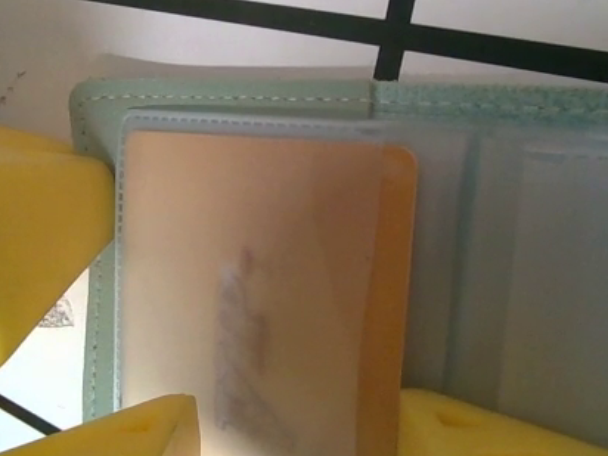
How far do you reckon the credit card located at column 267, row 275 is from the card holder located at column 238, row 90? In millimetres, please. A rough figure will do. 32 millimetres.
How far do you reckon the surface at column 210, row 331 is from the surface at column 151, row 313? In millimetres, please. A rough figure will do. 14 millimetres.
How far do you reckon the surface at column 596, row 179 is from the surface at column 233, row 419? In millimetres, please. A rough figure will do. 69 millimetres.
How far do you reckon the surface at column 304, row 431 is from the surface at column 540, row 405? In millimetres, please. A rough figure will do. 37 millimetres.
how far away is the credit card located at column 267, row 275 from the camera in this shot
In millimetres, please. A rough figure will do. 95 millimetres.
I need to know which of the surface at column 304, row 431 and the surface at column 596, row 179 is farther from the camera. The surface at column 304, row 431.
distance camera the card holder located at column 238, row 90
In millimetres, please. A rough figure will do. 98 millimetres.
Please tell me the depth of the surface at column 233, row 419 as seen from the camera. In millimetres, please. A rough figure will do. 103 millimetres.
